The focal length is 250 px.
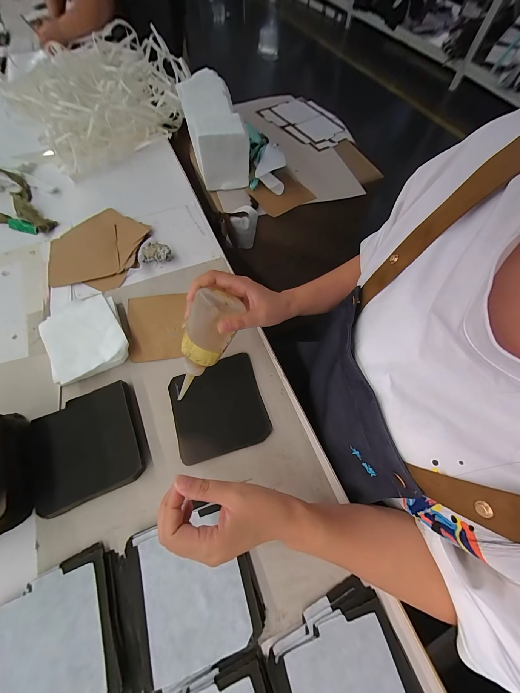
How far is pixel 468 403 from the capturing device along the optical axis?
0.624ft

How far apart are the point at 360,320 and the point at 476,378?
12.8 centimetres

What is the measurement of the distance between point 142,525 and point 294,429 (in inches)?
9.03

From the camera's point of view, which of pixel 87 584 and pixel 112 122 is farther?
pixel 112 122

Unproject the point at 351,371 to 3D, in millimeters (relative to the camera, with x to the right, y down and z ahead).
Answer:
(103, 29, 281)

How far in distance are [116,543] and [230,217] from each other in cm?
60.8

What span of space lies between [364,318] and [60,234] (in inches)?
23.80

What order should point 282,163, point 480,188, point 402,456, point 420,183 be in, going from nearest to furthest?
1. point 480,188
2. point 402,456
3. point 420,183
4. point 282,163

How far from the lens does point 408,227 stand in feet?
0.832

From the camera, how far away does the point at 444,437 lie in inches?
7.93

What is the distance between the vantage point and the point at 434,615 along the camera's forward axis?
0.261 m

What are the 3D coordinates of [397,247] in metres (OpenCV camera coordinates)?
(0.144, -0.104, 0.263)

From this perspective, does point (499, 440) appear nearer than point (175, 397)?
Yes

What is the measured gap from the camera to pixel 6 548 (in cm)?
30.6

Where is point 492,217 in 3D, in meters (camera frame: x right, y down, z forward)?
(0.173, -0.096, 0.187)

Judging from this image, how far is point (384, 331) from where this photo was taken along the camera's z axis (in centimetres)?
26.4

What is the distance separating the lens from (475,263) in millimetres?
189

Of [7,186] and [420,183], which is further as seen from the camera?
[7,186]

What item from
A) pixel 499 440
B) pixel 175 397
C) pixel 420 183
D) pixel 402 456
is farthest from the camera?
pixel 175 397

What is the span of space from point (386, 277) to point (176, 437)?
0.341 metres

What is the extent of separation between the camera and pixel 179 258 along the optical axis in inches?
19.79

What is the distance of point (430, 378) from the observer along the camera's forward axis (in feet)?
0.711

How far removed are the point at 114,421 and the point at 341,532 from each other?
322 millimetres
